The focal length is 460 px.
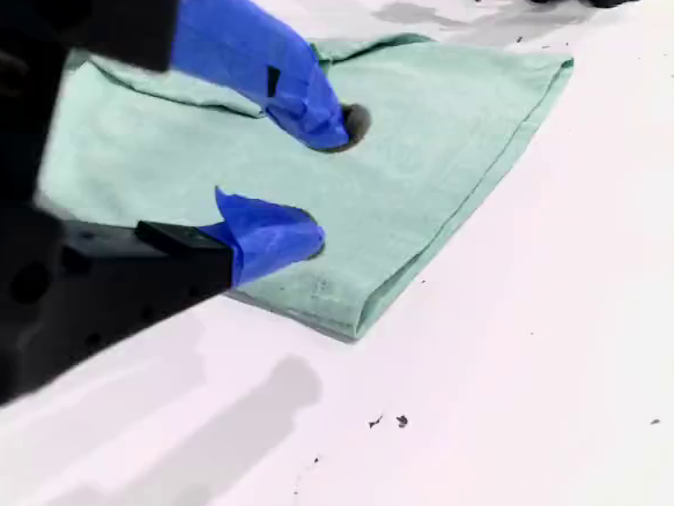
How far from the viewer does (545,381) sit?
0.627 feet

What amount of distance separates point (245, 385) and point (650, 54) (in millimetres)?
419

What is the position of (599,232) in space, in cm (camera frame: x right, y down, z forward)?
(14.5, -1.1, 24.5)

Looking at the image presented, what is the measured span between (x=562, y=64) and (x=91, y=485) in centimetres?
41.8

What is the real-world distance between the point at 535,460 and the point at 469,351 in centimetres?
5.1

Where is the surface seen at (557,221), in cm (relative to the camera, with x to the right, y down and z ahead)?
(12.6, -1.8, 25.4)

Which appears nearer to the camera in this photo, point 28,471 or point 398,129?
point 28,471

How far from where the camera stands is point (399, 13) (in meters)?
0.479

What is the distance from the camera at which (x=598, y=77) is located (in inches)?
14.09

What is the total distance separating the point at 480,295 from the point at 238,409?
0.126 metres

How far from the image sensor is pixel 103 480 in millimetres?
180

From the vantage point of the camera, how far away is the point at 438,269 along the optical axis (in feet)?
0.783

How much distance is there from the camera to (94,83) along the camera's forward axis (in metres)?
0.382

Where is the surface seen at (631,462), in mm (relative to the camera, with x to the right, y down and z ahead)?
(110, 79, 166)

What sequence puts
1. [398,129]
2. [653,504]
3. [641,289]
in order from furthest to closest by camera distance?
1. [398,129]
2. [641,289]
3. [653,504]

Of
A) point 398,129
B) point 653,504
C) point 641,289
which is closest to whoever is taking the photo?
point 653,504

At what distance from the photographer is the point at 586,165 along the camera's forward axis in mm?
284

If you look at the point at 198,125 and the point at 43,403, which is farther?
the point at 198,125

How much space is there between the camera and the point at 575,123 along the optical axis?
0.318m

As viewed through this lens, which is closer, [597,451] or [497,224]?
[597,451]

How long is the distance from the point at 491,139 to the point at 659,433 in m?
0.200

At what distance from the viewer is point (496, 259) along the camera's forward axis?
0.239m

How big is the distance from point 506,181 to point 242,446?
212mm
